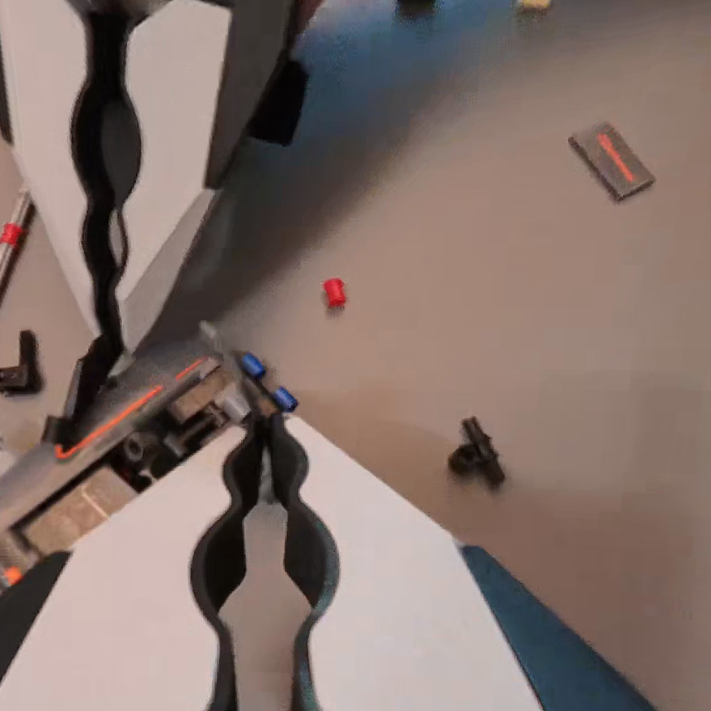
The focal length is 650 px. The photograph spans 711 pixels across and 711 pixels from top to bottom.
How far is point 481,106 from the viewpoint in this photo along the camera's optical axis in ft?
0.956

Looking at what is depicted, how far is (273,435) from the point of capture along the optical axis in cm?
12.5

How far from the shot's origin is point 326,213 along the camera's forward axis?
26.4cm

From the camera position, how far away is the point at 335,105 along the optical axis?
0.286 m

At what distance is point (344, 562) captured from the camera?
8.8cm

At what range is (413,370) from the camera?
24.0cm

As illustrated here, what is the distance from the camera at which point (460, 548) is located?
0.094m

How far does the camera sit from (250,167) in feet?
0.887

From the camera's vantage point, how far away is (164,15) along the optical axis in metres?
0.176

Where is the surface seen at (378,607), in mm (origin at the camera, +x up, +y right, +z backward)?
(-33, 3, -81)
